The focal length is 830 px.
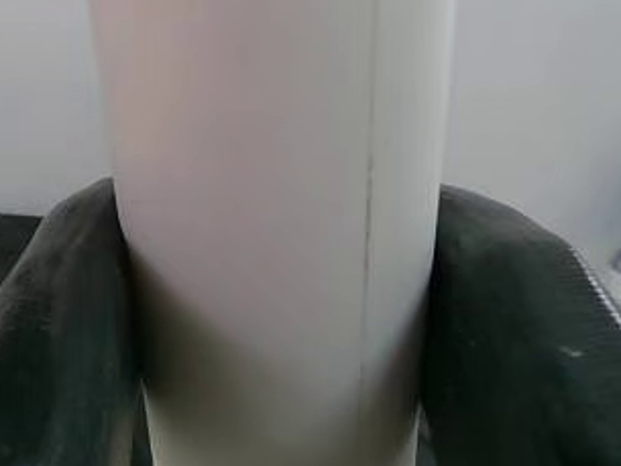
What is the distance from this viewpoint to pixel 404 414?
0.285 ft

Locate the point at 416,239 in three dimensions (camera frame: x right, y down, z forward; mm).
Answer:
(9, 1, 76)

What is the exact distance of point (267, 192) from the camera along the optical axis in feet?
0.227

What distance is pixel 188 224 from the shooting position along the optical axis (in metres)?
0.072

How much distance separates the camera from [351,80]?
0.067 m

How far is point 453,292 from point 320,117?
21 mm

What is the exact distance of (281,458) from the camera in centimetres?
8.1

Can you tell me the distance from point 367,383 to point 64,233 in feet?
0.106

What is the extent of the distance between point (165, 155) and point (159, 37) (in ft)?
0.033

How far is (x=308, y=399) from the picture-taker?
0.079m

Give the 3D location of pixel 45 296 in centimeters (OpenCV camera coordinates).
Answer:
(-2.2, 0.5, 6.8)

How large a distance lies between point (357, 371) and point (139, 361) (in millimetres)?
21

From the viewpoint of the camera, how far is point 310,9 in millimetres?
65

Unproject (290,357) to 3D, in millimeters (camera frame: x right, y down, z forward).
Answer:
(-2, 11, 76)

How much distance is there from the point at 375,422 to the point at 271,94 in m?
0.036

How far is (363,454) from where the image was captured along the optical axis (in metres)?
0.085

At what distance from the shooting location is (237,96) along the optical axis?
67 millimetres
